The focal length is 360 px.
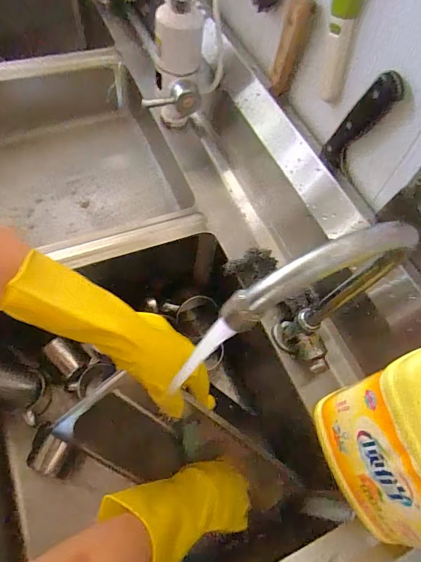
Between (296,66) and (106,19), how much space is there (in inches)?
23.51

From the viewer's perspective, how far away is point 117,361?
36.5cm

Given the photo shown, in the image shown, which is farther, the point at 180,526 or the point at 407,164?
the point at 180,526

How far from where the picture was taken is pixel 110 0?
818mm

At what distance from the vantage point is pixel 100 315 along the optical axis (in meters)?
0.338

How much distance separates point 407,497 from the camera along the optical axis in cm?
28.1

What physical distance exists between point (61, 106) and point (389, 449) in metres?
0.869

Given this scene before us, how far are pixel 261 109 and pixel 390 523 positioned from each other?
50.4cm

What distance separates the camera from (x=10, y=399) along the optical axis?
55.6 cm

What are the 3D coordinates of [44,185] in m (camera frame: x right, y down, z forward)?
(-0.341, -0.194, 0.728)

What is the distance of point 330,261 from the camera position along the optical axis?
0.693 ft

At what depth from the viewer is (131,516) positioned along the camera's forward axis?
374 millimetres

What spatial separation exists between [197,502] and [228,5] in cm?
70.5

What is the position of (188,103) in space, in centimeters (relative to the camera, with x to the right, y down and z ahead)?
(-3.7, -28.6, 59.0)

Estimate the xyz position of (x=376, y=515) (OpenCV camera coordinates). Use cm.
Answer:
(15.2, 21.6, 33.2)

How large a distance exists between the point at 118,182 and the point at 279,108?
0.377m

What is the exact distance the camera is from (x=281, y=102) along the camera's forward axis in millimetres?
493

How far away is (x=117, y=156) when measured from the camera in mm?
778

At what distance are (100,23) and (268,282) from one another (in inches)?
34.16

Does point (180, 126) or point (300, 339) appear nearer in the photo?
point (300, 339)

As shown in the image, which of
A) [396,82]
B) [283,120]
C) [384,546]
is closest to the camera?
[396,82]

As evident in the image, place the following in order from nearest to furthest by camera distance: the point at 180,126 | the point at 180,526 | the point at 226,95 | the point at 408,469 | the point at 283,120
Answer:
the point at 408,469 → the point at 180,526 → the point at 283,120 → the point at 226,95 → the point at 180,126

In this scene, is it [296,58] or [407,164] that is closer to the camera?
[407,164]
